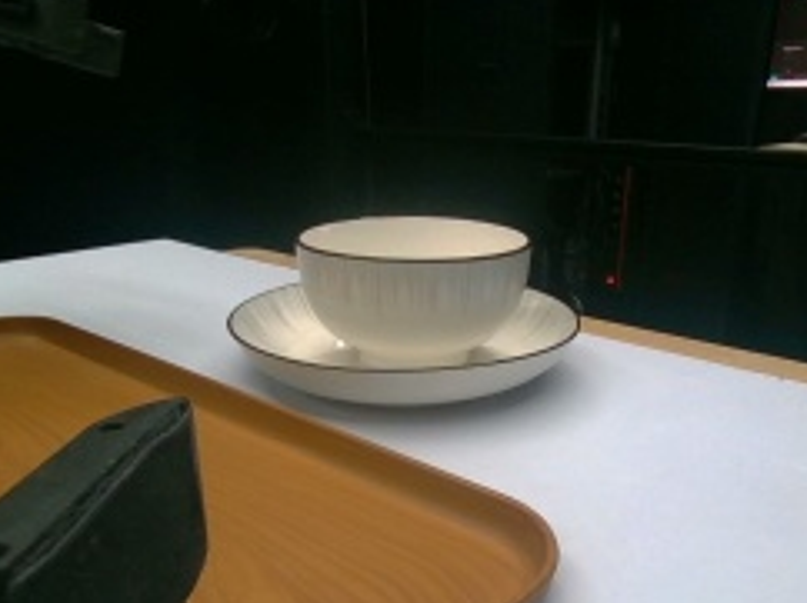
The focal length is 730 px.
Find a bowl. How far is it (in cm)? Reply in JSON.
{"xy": [411, 278], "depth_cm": 31.4}
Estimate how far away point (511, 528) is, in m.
0.23
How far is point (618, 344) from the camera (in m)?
0.44
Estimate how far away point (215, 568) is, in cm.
21.7
